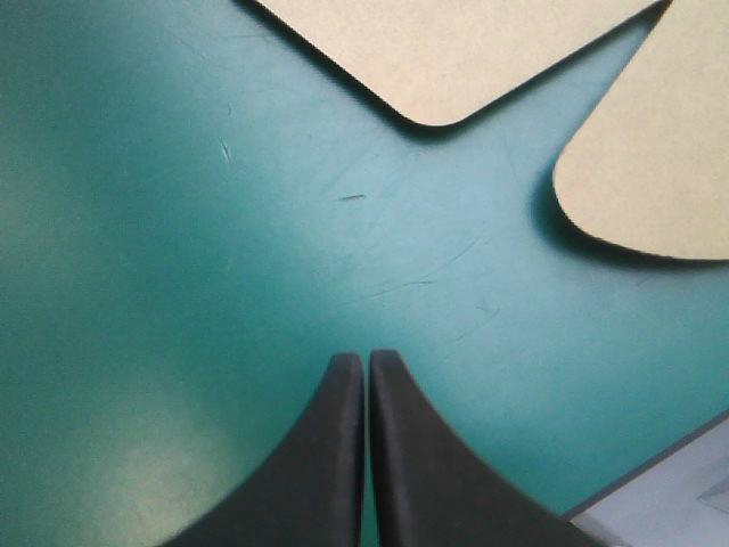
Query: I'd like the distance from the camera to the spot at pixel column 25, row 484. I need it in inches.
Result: 7.9 inches
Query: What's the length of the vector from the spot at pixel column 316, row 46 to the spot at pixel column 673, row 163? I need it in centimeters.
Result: 14.2 centimeters
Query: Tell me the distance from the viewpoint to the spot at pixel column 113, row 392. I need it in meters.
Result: 0.205 meters
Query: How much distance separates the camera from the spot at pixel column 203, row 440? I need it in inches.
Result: 7.9 inches
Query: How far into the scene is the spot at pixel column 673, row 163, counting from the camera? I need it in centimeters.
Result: 21.0 centimeters
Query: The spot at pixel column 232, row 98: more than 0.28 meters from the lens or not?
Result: nope
